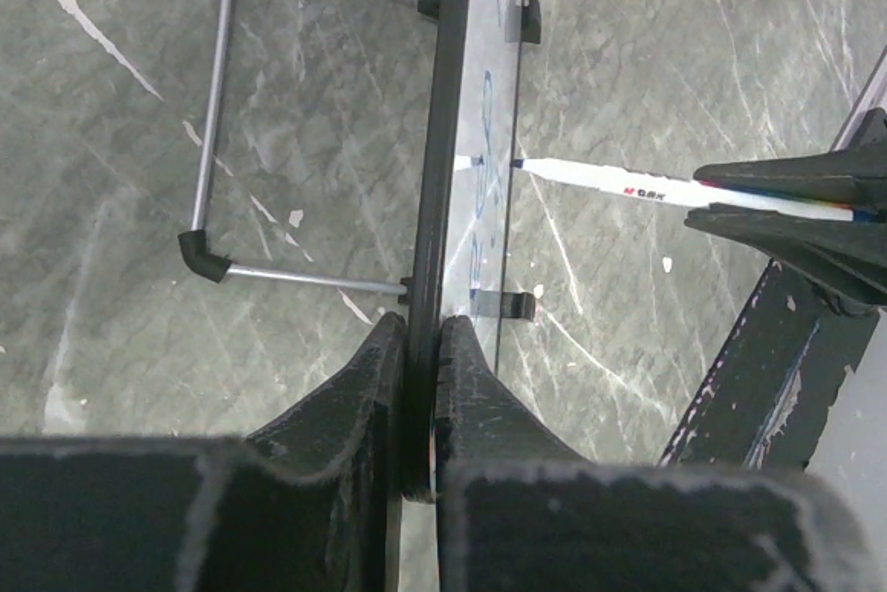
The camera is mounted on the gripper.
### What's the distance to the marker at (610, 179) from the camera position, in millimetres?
235 millimetres

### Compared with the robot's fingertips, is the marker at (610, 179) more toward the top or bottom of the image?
top

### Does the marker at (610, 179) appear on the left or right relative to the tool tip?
right

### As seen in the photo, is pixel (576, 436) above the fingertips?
no

